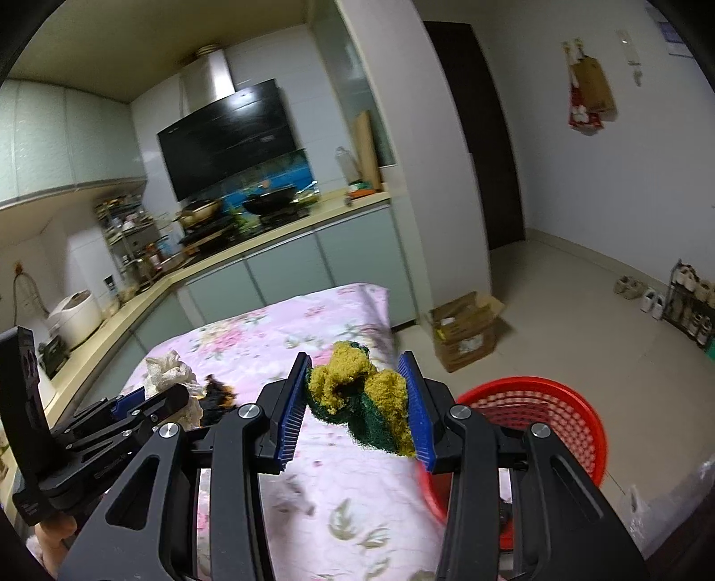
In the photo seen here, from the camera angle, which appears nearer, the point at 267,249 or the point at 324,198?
the point at 267,249

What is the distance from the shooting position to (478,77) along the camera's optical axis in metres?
1.52

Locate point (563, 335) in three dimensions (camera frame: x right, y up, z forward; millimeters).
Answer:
(1032, -208, 1069)

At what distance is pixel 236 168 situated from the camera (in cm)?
144.2

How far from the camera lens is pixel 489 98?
1.60 metres

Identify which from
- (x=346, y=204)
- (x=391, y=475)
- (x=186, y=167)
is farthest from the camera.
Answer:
(x=186, y=167)

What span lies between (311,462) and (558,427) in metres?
0.30

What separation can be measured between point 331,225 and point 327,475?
1136mm

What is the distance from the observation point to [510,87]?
1437 mm

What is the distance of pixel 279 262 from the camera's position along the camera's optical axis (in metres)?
1.27

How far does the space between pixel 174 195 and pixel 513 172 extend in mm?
2614

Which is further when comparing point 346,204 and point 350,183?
point 350,183

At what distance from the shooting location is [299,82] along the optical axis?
136.5cm

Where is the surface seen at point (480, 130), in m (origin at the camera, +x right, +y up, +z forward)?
(0.982, 1.283, 1.718)

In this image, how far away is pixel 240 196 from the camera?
1608 mm

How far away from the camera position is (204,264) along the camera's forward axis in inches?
47.57

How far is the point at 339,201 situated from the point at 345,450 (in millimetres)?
1338

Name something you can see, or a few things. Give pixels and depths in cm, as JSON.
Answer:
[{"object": "floor", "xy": [581, 322], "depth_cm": 107.6}, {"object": "cardboard box", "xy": [467, 329], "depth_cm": 109.7}]
